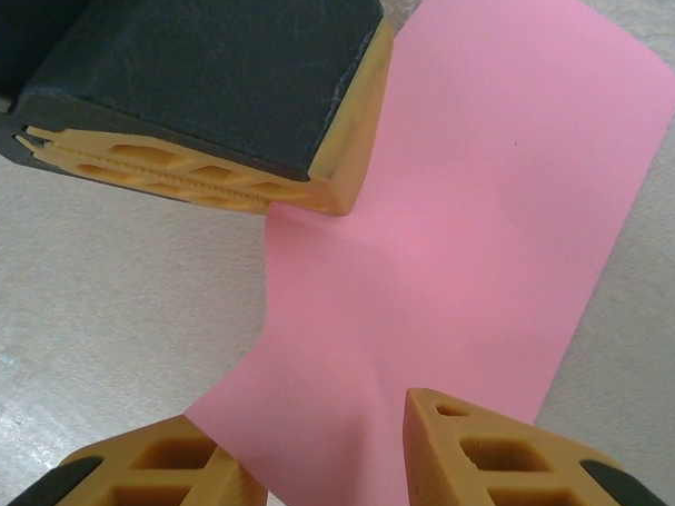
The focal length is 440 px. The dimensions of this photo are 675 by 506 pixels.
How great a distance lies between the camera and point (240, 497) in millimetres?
67

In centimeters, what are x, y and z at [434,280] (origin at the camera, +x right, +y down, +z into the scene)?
(3.2, 0.9, 14.4)

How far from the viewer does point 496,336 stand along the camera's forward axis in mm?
145

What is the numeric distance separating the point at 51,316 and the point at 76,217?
0.03 meters

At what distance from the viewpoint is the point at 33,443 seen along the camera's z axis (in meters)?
0.13

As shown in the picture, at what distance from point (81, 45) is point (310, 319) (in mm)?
98

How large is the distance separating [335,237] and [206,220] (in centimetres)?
4.3

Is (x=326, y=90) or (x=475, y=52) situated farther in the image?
(x=475, y=52)

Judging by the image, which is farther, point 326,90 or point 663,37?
point 663,37

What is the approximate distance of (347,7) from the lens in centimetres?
7.1

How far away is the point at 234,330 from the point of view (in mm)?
141

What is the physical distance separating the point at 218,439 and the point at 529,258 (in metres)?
0.12

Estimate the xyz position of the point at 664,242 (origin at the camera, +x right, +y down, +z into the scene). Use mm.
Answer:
(119, -4, 158)

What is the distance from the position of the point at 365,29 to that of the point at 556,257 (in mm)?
114

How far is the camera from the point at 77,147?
0.06 metres

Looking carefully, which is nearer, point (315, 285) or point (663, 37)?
point (315, 285)

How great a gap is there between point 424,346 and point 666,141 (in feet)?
0.41

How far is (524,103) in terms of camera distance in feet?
0.53

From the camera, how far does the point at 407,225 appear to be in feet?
0.48

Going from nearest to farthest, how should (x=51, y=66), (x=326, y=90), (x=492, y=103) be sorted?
(x=51, y=66) → (x=326, y=90) → (x=492, y=103)

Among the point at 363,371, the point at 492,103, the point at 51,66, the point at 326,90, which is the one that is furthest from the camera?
the point at 492,103

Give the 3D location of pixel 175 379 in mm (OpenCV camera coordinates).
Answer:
(-51, 40, 137)

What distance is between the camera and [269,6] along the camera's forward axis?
2.38 inches
